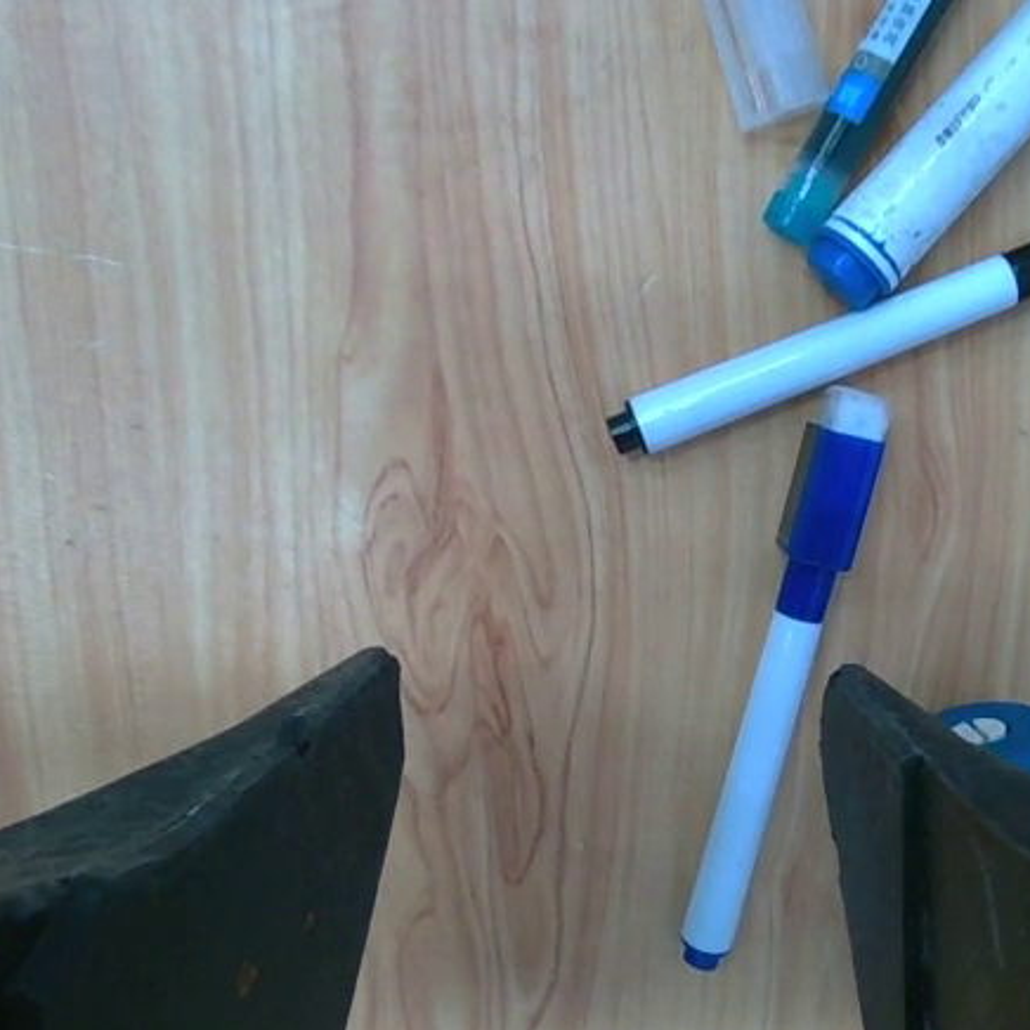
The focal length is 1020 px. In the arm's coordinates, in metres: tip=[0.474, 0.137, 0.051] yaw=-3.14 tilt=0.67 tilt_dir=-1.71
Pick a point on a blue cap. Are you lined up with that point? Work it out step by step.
Blue cap: at (844, 270)
Where the gripper would land if lowered straight down: (596, 619)
Gap right in the picture ≈ 0.040 m
Gap up in the picture ≈ 0.060 m
Picture right, in the arm's axes = (cos(yaw), sin(yaw)) = (cos(-3.14), sin(-3.14)) = (-1.000, -0.002)
Picture up, in the arm's axes = (-sin(yaw), cos(yaw)) = (0.002, -1.000)
Move = gap right * picture right + gap up * picture up = 0.040 * (-1.000, -0.002) + 0.060 * (0.002, -1.000) = (-0.040, -0.060) m
Goal = tip + move = (0.474, 0.137) + (-0.040, -0.060) = (0.434, 0.077) m
Distance to move = sqrt((-0.040)^2 + (-0.060)^2) = 0.072 m
Lined up (within 0.02 m)? 0.072 >= 0.02, so no
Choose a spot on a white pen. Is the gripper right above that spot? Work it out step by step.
White pen: at (837, 473)
Where the gripper would land if lowered straight down: (596, 619)
Gap right in the picture ≈ 0.040 m
Gap up in the picture ≈ 0.028 m
Picture right, in the arm's axes = (cos(yaw), sin(yaw)) = (cos(-3.14), sin(-3.14)) = (-1.000, -0.002)
Picture up, in the arm's axes = (-sin(yaw), cos(yaw)) = (0.002, -1.000)
Move = gap right * picture right + gap up * picture up = 0.040 * (-1.000, -0.002) + 0.028 * (0.002, -1.000) = (-0.040, -0.028) m
Goal = tip + move = (0.474, 0.137) + (-0.040, -0.028) = (0.434, 0.109) m
Distance to move = sqrt((-0.040)^2 + (-0.028)^2) = 0.049 m
Lined up (within 0.02 m)? 0.049 >= 0.02, so no
